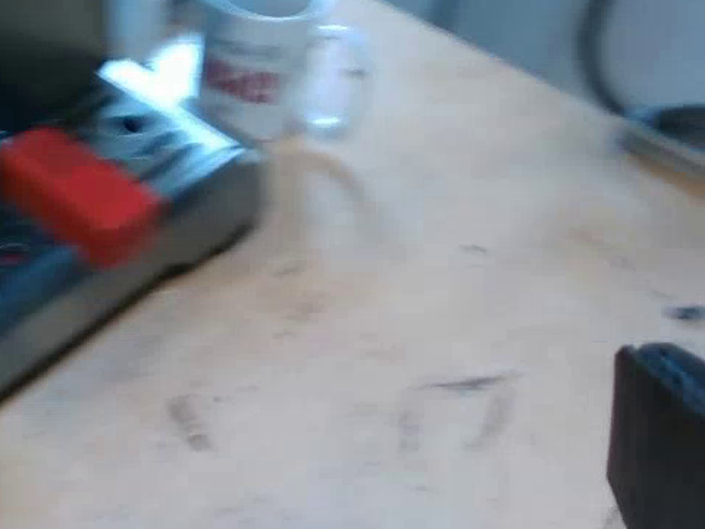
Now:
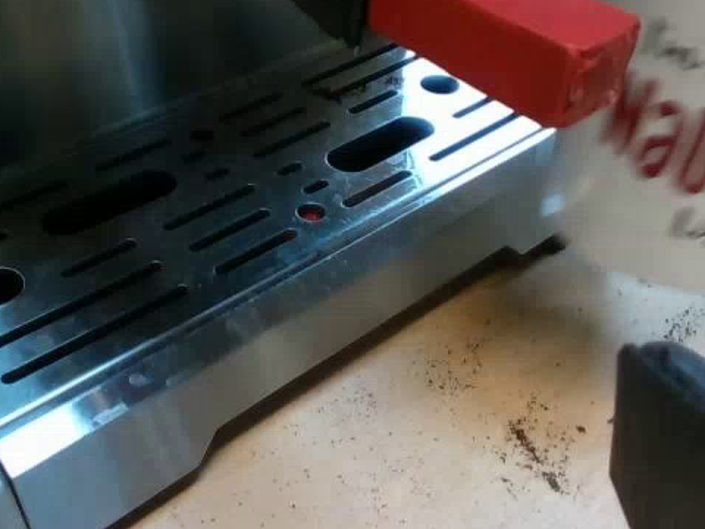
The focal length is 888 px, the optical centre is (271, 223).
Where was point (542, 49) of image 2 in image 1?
[88, 223]
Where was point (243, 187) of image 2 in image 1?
out of view
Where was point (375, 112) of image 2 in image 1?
hidden
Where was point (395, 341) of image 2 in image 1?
[85, 346]
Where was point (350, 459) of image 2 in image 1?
[43, 447]
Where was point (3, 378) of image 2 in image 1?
out of view
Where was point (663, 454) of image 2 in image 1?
on the gripper
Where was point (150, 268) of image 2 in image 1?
out of view
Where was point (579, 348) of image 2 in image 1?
[227, 338]
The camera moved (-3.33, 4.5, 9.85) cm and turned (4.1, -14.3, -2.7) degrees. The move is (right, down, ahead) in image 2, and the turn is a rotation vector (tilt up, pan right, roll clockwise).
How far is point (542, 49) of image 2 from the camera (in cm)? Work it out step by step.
In image 1: (88, 223)
Lens distortion: small
With the camera's turn undone = (88, 223) rotated by (-4.1, 14.3, 2.7) degrees = (311, 283)
Parallax in y = 283 - 49 = 234 px
Pixels from centre = 283 - 223 = 60 px
Depth = (focal length * move down - pixels from centre * move ahead) / parallax = (888 * 4.5 - 60 * 9.85) / 234 = (3996 - 591) / 234 = 3405 / 234 = 14.6 cm
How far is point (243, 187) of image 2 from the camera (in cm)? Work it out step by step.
In image 1: out of view, so can't triangulate
Depth by eye ~ 33.9 cm
